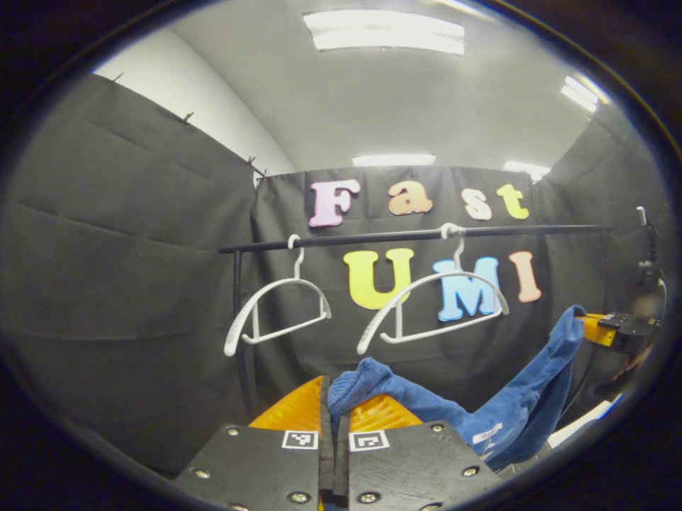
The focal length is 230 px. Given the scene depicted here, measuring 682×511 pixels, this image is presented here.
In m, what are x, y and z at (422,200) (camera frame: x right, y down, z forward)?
(0.454, -0.347, 1.174)

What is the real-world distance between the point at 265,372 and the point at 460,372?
902 mm

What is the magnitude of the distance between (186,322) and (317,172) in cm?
118.2

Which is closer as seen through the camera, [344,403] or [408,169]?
[344,403]

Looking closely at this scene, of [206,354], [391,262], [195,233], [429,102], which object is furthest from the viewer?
[429,102]

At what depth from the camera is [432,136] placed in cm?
226.1

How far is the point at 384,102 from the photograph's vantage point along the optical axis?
173.7 centimetres

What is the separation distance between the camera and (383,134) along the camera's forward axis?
2323 millimetres

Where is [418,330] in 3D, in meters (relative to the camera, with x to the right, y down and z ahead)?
(0.338, 0.366, 0.897)

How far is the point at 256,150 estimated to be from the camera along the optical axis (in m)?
1.828

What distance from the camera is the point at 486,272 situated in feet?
3.093

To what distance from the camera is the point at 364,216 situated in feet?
3.927

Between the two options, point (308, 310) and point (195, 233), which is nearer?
point (195, 233)

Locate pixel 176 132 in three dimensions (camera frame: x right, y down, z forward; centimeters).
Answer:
(-73.9, -64.9, 68.1)

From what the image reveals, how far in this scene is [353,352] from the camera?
2.941 ft

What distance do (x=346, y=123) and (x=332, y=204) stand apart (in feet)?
5.285

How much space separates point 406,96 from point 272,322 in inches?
94.38

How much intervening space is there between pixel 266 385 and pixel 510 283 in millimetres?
1329

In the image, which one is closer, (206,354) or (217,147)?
(206,354)

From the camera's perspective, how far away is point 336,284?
3.522 ft

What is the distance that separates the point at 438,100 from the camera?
62.25 inches

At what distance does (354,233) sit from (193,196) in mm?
809

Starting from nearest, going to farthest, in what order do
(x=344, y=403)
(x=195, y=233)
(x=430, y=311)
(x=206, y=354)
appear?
(x=344, y=403), (x=206, y=354), (x=195, y=233), (x=430, y=311)
